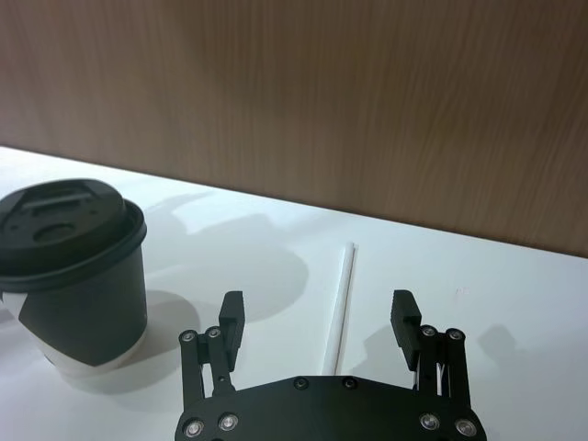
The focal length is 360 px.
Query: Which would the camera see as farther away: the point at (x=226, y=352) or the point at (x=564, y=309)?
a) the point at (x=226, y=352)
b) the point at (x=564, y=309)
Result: b
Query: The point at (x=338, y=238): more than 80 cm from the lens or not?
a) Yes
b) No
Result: b
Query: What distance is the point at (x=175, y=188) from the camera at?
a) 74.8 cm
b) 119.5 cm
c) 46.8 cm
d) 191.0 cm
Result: c
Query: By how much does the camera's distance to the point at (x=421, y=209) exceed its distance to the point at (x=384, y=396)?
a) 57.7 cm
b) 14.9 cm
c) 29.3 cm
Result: c
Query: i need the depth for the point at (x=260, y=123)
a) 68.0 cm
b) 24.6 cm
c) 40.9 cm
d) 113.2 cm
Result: c
